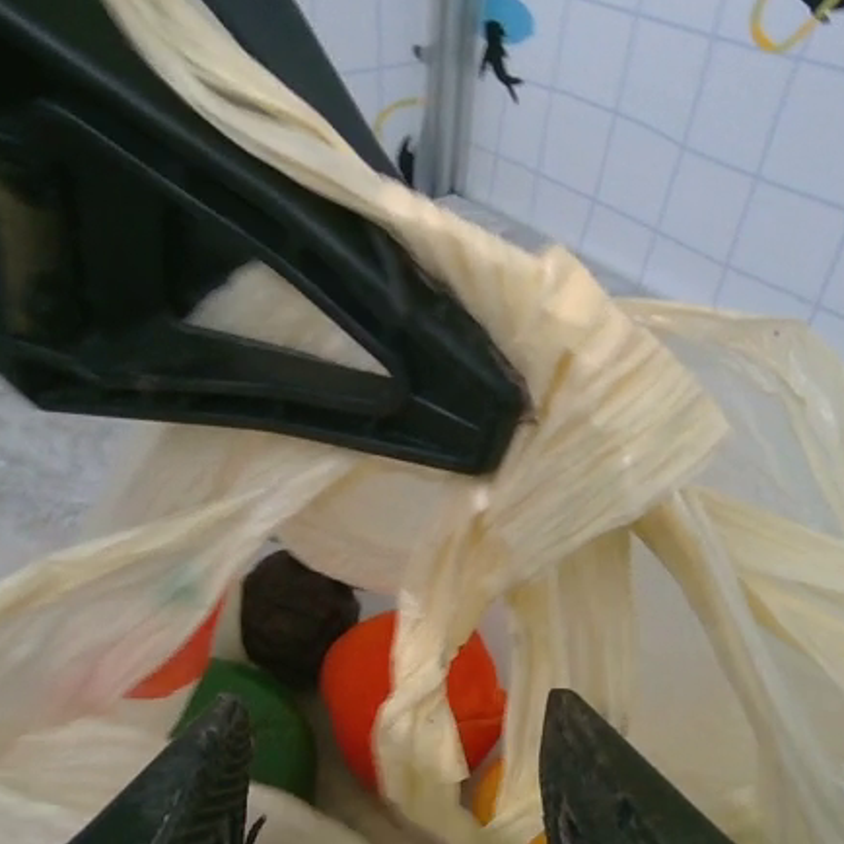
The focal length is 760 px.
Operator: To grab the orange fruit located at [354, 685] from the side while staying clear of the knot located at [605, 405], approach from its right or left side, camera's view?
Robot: left
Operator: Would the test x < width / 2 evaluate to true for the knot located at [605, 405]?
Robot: no
